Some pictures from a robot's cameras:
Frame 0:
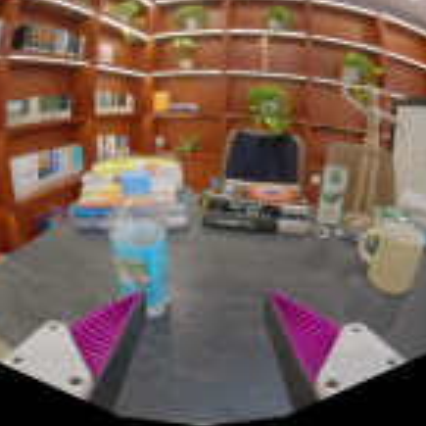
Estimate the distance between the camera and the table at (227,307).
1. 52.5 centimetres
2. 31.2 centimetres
2.
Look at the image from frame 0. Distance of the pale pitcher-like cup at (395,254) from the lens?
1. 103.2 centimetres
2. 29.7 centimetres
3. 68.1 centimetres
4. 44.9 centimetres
2.
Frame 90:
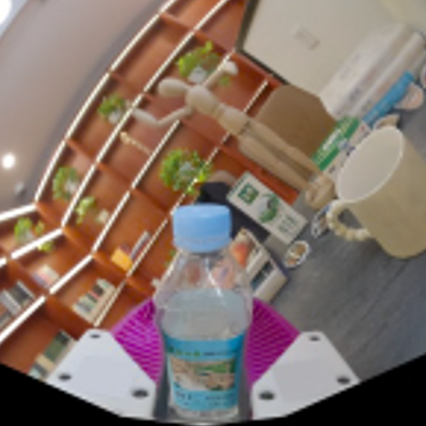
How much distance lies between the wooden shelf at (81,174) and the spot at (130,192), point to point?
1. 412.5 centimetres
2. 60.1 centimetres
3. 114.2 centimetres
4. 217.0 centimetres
2.
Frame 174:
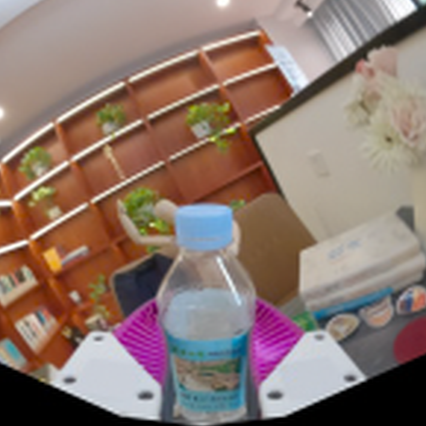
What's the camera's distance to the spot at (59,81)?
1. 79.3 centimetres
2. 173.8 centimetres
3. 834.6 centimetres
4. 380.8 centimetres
2.
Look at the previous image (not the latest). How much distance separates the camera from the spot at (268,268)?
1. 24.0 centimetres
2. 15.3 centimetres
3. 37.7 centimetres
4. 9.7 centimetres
3.
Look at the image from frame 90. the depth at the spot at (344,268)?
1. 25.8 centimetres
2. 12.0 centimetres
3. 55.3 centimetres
1.
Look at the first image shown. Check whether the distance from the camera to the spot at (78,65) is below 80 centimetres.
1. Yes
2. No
2.
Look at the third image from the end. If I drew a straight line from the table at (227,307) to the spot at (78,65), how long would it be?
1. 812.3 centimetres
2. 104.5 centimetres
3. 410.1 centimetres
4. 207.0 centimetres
4.
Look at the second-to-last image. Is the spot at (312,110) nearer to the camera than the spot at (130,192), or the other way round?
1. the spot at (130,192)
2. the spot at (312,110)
2.
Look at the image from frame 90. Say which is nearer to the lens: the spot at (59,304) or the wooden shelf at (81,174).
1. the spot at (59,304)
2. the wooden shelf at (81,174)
1.
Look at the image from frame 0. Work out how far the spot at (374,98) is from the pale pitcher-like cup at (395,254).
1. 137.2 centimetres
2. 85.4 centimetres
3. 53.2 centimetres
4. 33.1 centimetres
4.
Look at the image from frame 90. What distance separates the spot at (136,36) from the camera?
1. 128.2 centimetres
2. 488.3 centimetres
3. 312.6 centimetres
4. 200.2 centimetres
4.
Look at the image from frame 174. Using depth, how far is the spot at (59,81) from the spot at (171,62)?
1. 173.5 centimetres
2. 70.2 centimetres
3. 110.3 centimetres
3.
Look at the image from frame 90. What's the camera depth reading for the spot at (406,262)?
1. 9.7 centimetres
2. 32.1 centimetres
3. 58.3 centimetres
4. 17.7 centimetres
4.
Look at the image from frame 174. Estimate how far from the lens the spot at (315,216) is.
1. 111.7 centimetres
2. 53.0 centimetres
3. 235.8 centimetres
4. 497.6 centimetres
1.
